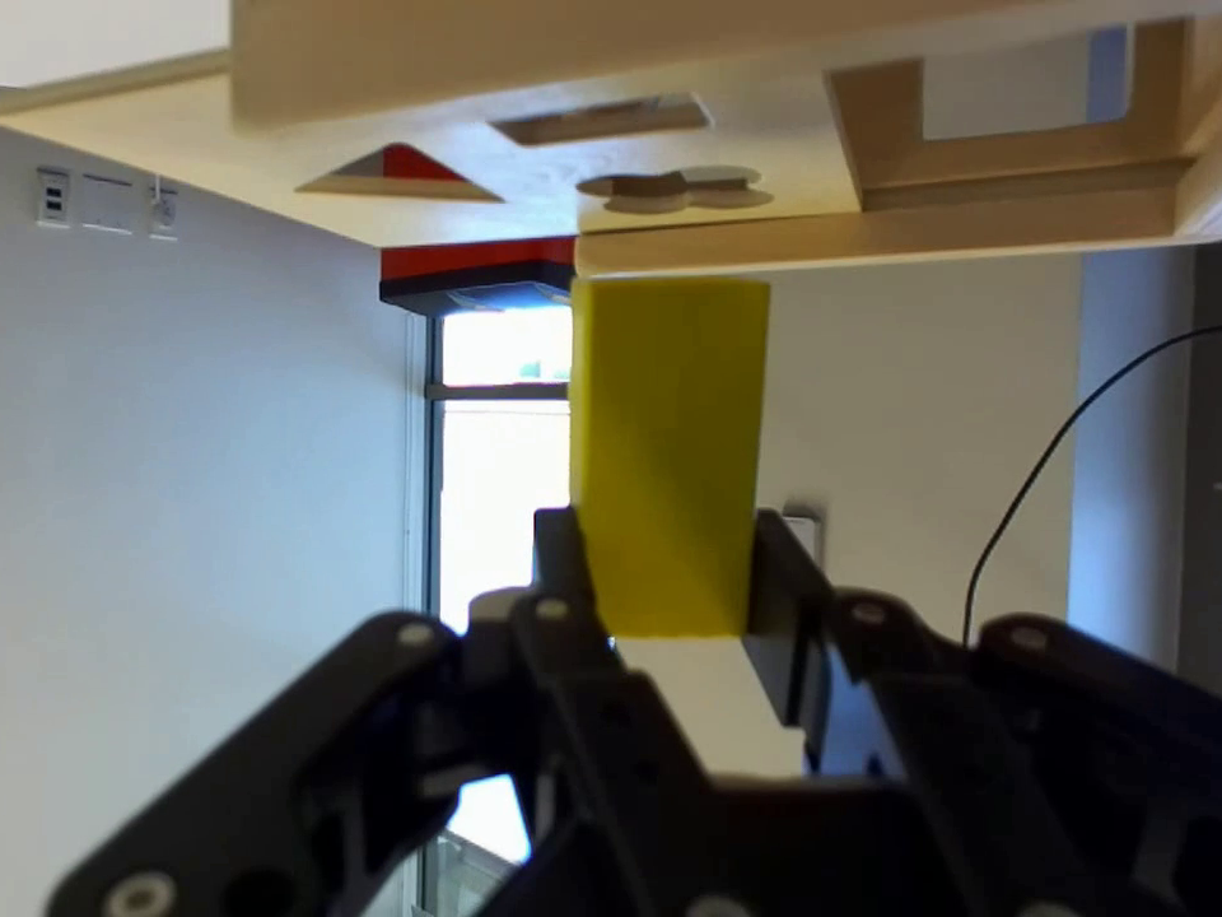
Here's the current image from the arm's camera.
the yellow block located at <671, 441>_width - 1.2 inches.
